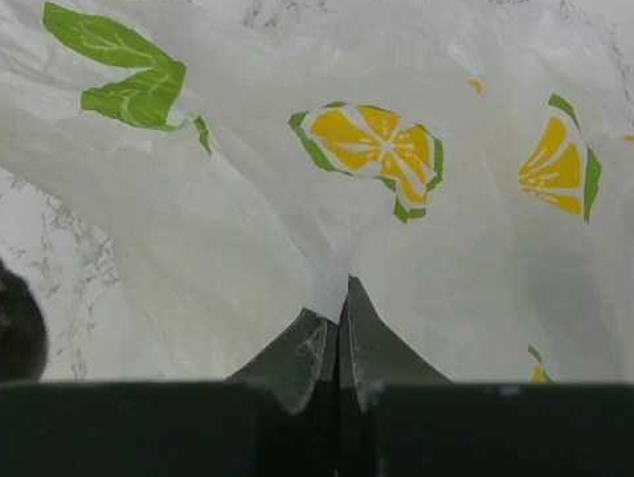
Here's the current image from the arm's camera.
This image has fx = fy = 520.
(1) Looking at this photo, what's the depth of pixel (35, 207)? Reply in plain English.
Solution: From where the picture was taken, pixel (35, 207) is about 15.5 inches away.
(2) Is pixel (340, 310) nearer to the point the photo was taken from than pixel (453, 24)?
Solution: Yes
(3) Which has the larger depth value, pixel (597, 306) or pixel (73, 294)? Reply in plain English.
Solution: Measured from the camera, the farther of pixel (597, 306) and pixel (73, 294) is pixel (73, 294).
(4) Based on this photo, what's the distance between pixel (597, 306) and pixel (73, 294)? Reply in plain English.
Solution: The Euclidean distance from pixel (597, 306) to pixel (73, 294) measures 14.1 inches.
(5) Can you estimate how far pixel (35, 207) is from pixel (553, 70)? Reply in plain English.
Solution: Measured point to point, pixel (553, 70) and pixel (35, 207) are 15.1 inches apart.
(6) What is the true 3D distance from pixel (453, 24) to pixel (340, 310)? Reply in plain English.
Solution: In the real scene, pixel (453, 24) and pixel (340, 310) are separated by 11.6 inches, point to point.
